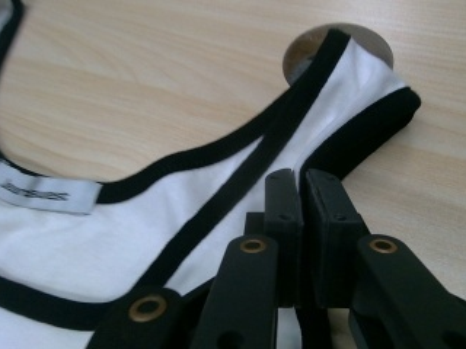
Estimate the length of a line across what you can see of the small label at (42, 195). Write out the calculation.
Physical size ≈ 1.4 cm
Endpoints: (40, 209), (47, 177)
Size in pixels = √((47 - 40)² + (209 - 177)²) = 33 px
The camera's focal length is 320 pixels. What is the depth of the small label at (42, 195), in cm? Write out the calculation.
Distance = focal length × physical size / size in pixels = 320 × 1.4 / 33 = 13.6 cm
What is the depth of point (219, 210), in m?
0.111
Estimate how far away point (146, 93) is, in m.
0.157
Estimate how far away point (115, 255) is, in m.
0.123
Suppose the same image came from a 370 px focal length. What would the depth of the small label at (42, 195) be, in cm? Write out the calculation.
Distance = focal length × physical size / size in pixels = 370 × 1.4 / 33 = 15.7 cm
